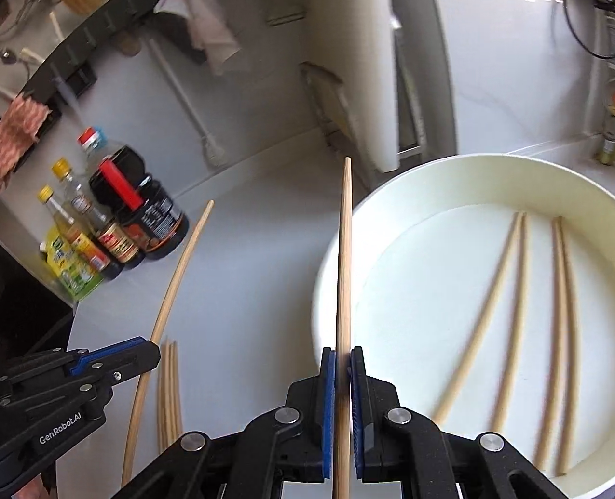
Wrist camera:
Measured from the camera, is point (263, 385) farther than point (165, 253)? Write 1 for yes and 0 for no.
0

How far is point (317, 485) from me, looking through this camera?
179 mm

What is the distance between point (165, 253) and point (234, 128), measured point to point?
242 mm

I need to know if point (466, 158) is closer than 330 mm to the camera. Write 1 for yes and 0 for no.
1

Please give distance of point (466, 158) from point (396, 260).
122 mm

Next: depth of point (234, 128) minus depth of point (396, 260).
205 mm

